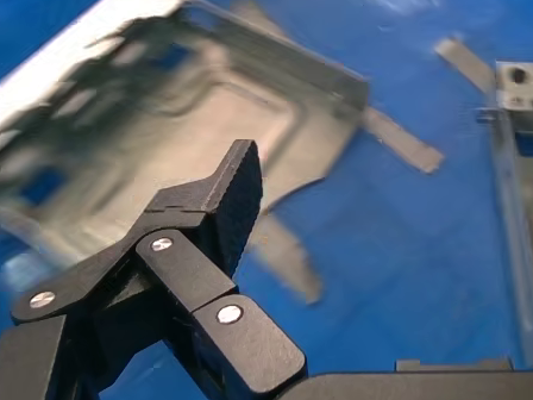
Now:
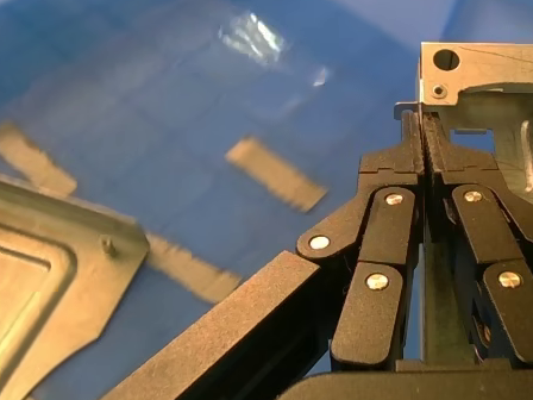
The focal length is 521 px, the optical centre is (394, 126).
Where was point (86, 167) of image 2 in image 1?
[312, 43]
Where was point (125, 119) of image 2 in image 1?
[342, 8]
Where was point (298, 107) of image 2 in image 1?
[494, 20]
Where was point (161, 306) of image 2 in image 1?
[372, 165]
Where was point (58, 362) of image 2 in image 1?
[291, 190]
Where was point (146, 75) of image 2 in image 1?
out of view
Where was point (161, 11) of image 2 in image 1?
out of view
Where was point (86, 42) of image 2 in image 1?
out of view
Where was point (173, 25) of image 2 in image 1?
out of view
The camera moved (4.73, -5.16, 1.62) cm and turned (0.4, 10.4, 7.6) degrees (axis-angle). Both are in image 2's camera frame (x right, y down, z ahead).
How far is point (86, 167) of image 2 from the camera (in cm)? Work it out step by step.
Match in image 1: (312, 43)
Lens distortion: small
Without the rotation = (312, 43) rotated by (-0.4, -10.4, -7.6) degrees = (201, 61)
Parallax in x = 201 - 86 = 115 px
Pixels from centre = 201 - 394 = -193 px
Depth = (focal length * move right - pixels from centre * move ahead) / parallax = (521 * 4.73 - (-193) * 1.62) / 115 = (2464.33 - (-312.66)) / 115 = 2776.99 / 115 = 24.1 cm
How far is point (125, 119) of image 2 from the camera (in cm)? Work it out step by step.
Match in image 1: (342, 8)
Lens distortion: small
Without the rotation = (342, 8) rotated by (-0.4, -10.4, -7.6) degrees = (228, 22)
Parallax in x = 228 - 125 = 103 px
Pixels from centre = 228 - 394 = -166 px
Depth = (focal length * move right - pixels from centre * move ahead) / parallax = (521 * 4.73 - (-166) * 1.62) / 103 = (2464.33 - (-268.92)) / 103 = 2733.25 / 103 = 26.5 cm
